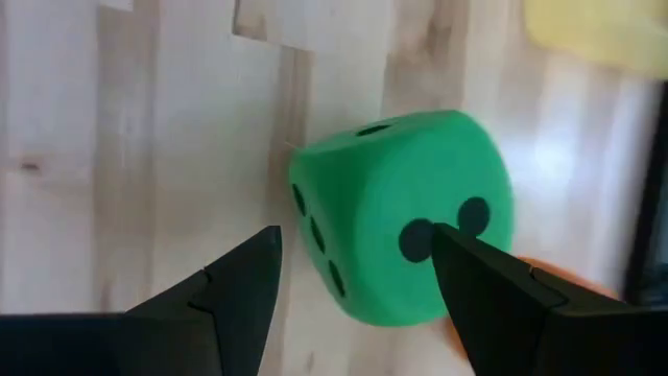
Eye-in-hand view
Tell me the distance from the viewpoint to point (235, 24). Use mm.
169 millimetres
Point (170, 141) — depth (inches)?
6.5 inches
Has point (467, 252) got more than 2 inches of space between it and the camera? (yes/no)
yes
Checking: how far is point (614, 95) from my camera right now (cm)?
27.8 centimetres
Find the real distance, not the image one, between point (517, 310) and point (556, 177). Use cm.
24.5 centimetres
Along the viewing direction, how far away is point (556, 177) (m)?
0.266 metres
